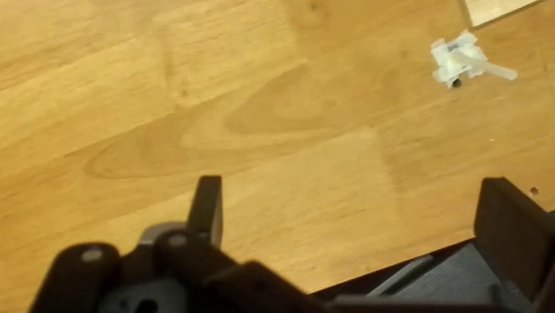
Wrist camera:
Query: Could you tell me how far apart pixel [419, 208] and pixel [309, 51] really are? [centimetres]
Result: 18.7 centimetres
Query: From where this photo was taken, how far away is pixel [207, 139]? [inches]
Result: 17.8 inches
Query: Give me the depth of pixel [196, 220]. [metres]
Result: 0.127 metres
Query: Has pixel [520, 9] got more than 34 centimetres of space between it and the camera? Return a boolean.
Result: true
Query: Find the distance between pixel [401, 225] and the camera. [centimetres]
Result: 47.6 centimetres
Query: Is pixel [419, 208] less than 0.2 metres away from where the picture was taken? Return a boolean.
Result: false
